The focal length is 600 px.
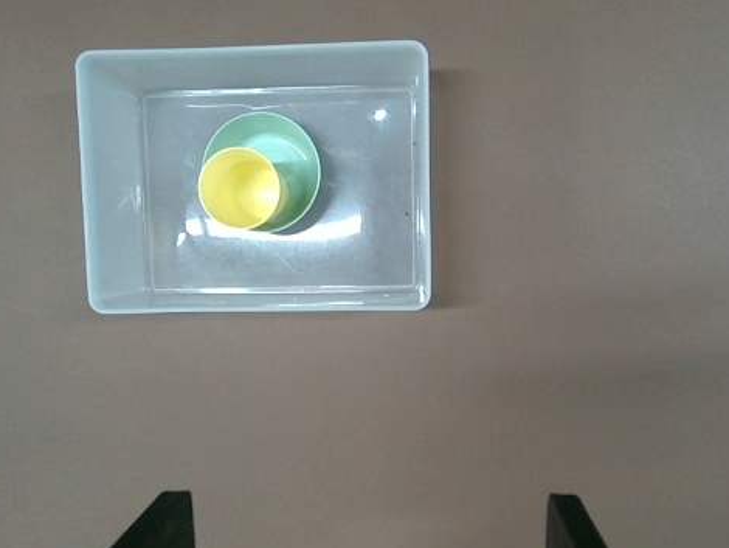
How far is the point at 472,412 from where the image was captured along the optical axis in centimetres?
64.3

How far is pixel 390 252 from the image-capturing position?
64.8 cm

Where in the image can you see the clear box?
(252, 53)

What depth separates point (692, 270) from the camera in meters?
0.615

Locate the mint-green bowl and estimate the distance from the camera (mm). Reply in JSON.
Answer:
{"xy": [303, 165], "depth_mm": 645}

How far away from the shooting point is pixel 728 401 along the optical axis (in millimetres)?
614

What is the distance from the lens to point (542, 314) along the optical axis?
0.632m

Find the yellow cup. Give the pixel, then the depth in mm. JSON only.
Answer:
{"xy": [239, 185], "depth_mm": 588}

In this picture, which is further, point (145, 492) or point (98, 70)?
point (145, 492)

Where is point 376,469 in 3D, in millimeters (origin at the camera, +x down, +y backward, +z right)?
(216, -656, 13)

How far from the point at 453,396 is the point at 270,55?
1.268 ft

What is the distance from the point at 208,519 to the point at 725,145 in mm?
694

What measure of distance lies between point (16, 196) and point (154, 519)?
0.661 metres

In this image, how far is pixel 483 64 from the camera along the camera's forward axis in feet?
2.071

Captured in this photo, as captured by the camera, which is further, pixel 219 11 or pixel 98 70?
pixel 219 11

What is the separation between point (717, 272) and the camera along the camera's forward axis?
61.2 cm

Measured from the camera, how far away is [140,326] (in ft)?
2.226

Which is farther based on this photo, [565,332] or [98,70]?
[565,332]

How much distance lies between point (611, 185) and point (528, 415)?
0.261 m

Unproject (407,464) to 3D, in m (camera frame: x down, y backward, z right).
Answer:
(0.211, -0.653, 0.047)
